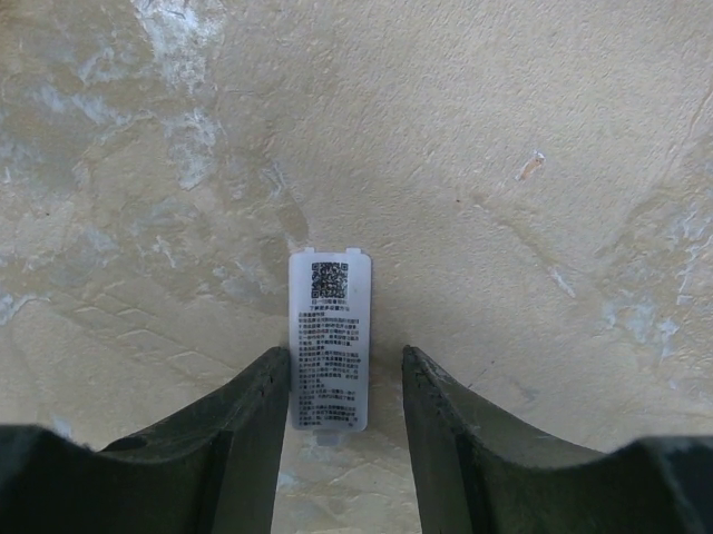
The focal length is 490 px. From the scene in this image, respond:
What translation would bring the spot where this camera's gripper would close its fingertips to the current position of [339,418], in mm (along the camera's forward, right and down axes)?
(6, -2, 20)

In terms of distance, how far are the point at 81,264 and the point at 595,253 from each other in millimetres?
153

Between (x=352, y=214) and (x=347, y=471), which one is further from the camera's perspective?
(x=347, y=471)

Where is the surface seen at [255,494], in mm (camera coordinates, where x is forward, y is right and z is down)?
(90, -19, 43)

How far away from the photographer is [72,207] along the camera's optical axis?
0.137 metres

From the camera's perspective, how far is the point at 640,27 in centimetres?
12.7

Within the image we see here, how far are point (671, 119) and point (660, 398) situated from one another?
89 millimetres

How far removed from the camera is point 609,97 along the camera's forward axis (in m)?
0.132

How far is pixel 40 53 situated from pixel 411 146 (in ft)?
0.333

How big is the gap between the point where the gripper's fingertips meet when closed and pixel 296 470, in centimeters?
4.7

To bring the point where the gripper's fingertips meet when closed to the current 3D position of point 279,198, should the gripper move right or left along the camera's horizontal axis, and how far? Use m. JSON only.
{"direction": "left", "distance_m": 0.018}

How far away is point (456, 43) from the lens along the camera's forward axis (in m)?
0.127

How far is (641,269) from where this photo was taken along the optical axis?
14.6cm

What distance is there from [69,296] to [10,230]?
25 mm

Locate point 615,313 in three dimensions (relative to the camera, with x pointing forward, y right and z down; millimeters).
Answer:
(150, 80, 14)

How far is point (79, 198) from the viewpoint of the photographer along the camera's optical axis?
137mm

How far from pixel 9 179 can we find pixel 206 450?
0.114 meters

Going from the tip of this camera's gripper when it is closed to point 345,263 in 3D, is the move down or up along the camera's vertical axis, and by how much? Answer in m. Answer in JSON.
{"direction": "up", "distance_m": 0.029}

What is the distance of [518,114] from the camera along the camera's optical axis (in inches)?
5.22

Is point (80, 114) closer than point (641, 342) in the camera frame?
Yes

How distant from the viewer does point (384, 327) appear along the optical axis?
0.491 ft

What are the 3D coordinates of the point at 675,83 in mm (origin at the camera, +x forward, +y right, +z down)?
(131, 86, -49)

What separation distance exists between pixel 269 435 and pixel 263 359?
0.026m

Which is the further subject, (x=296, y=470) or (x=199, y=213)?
(x=296, y=470)

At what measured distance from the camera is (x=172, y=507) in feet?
0.163
